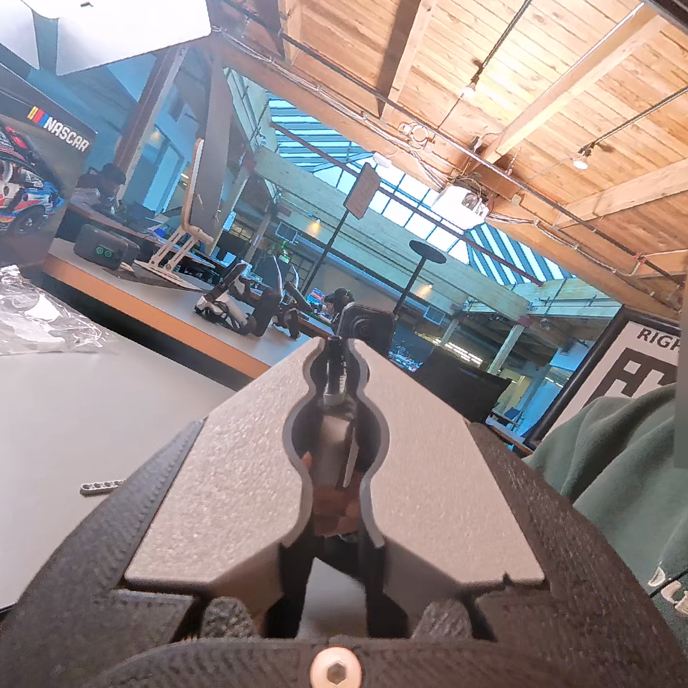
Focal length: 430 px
### ok so the point at [667, 587] and the point at [151, 416], which one is further away from the camera in this shot
A) the point at [151, 416] B) the point at [667, 587]
A

### Which of these two is further from the camera: the point at [626, 163], the point at [608, 553]?
A) the point at [626, 163] B) the point at [608, 553]
A

### depth of the point at [356, 624]
A) 29.7cm B) 16.0cm
A

### Given the point at [433, 554] and the point at [325, 461], return the one closer to the camera.
A) the point at [433, 554] B) the point at [325, 461]
A

